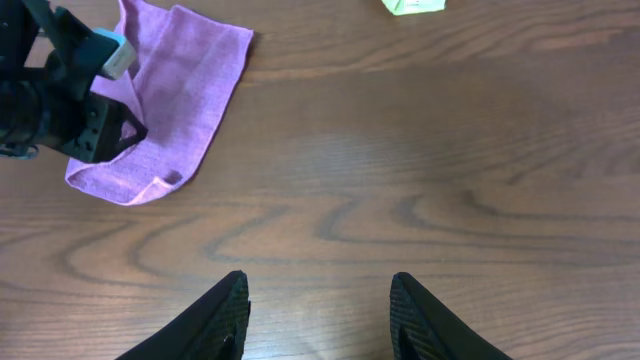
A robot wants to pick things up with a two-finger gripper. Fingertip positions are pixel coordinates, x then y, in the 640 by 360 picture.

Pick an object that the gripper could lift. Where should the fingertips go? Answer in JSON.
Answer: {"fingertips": [[148, 181], [151, 208]]}

